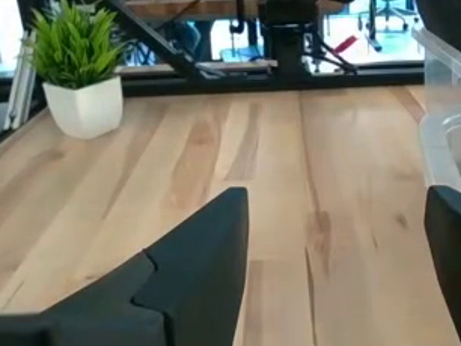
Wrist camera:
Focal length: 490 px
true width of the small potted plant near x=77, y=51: 9.2 centimetres
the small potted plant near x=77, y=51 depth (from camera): 55.5 centimetres
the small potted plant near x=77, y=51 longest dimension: 15.7 centimetres
